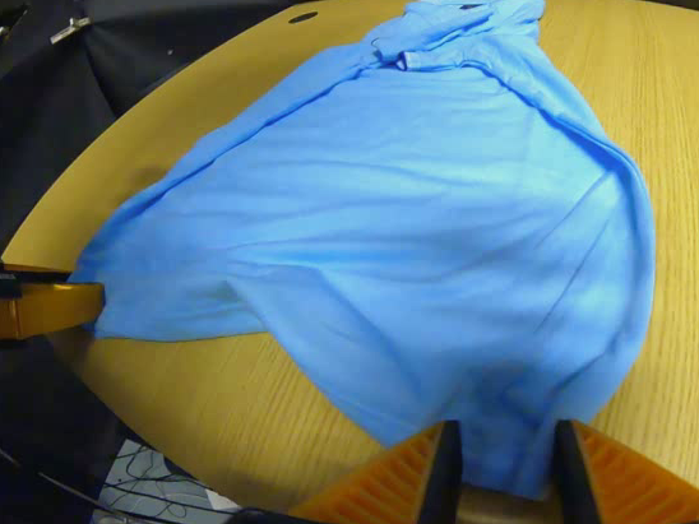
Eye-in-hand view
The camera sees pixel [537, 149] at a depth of 20.9 centimetres.
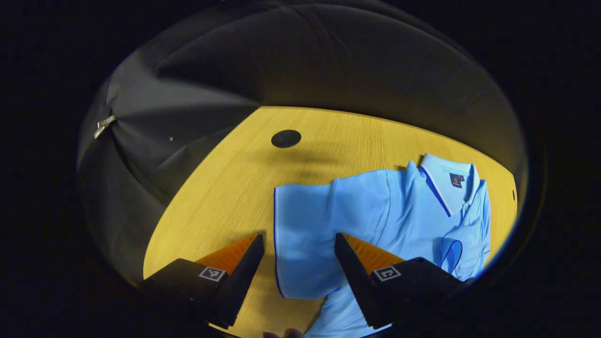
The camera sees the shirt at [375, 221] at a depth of 15.0 centimetres.
